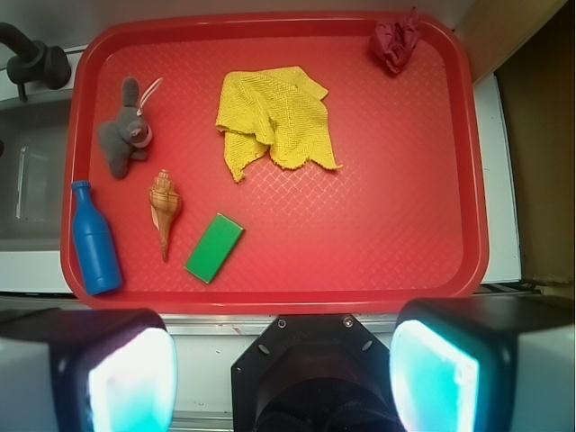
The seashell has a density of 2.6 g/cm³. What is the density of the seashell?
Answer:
2.6 g/cm³
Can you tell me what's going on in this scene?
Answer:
A robot gripper is looking down at a red tray that sits next to a sink. On the tray are a gray plush rabbit, a yellow cloth, a crumpled dark red item, a spiral seashell, a green block and a blue bottle. Nothing is being held at the moment.
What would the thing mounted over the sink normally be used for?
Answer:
Running water
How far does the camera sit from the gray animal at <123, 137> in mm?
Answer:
around 277 mm
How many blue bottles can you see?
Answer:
One
